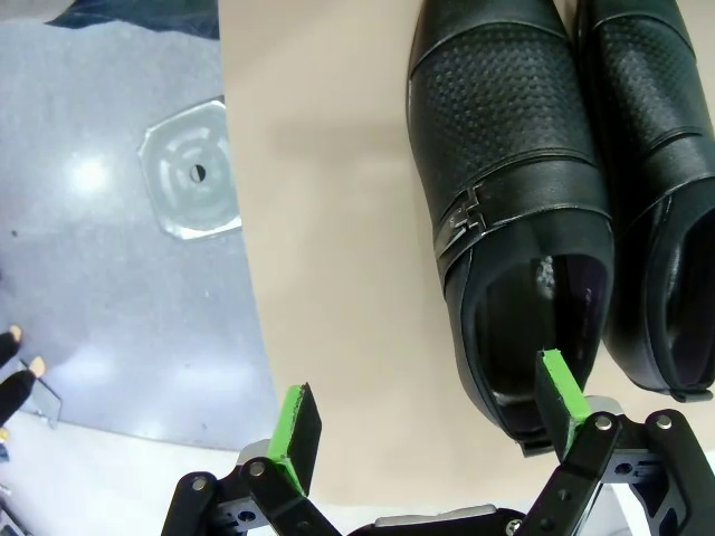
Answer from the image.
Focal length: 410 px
Operator: Based on this photo, what's the distance between pixel (440, 53) and pixel (341, 21) (inches)?
Robot: 2.8 inches.
Operator: Based on this photo, what's the distance between pixel (448, 226) and pixel (365, 264) (inches)?
Robot: 3.4 inches.
Operator: Based on this photo, what's the distance between pixel (115, 359) and pixel (75, 422) (inches)?
Robot: 27.7 inches.
Operator: Tell me how far into the scene pixel (75, 422) sits, measured from the camera. In inches, please.
Robot: 67.4 inches.
